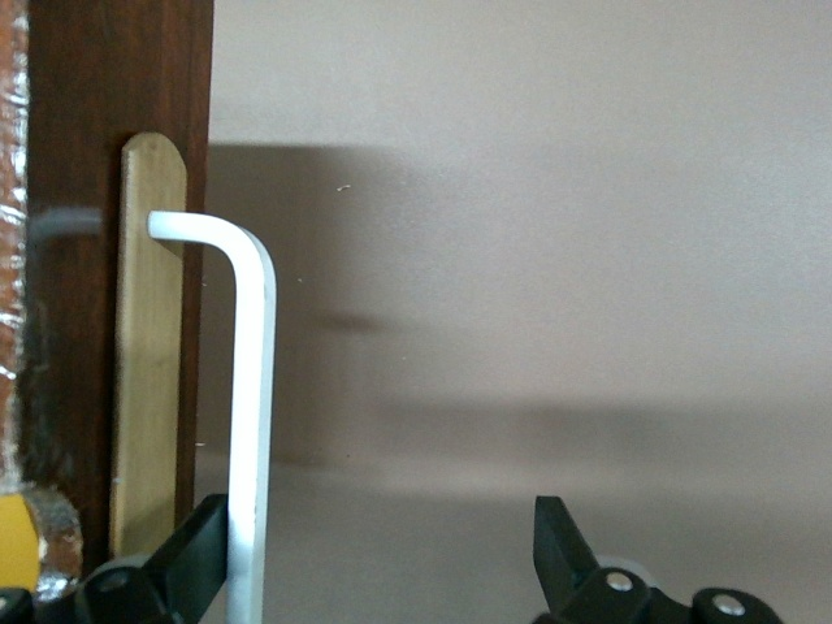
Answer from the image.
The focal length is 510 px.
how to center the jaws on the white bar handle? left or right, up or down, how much Left 3.7 centimeters, down 0.7 centimeters
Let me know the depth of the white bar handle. 13.5 centimeters
